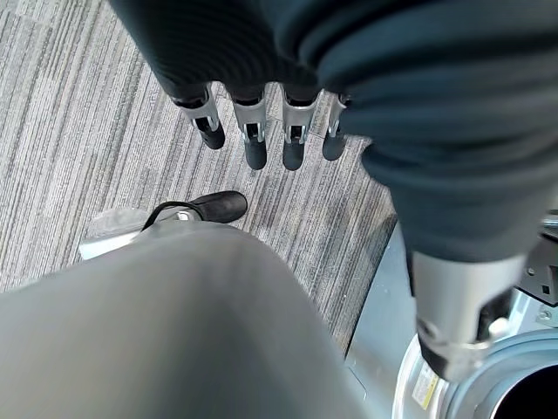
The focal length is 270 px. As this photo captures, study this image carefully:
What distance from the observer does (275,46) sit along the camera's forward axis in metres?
0.066

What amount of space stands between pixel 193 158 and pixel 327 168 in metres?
0.274

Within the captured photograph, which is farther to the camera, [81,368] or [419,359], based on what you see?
[419,359]

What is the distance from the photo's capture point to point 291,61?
7.0 cm

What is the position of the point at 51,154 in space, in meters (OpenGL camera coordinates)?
(-0.429, 0.128, -0.497)

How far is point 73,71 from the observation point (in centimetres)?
48.6

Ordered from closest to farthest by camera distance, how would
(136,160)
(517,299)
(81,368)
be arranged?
(81,368), (517,299), (136,160)

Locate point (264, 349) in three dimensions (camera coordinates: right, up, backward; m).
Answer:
(-0.009, -0.052, -0.113)

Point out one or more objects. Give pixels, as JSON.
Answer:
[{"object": "floor", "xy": [79, 131]}]

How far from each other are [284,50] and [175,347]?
104mm

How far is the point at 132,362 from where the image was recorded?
9.6 centimetres

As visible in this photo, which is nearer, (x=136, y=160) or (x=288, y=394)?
(x=288, y=394)

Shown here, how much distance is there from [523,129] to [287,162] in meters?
0.162

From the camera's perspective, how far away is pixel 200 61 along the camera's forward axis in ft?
0.263

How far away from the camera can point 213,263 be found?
149mm

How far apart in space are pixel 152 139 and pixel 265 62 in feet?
1.705

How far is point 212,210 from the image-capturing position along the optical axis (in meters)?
0.501

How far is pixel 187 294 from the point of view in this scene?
12.5 centimetres
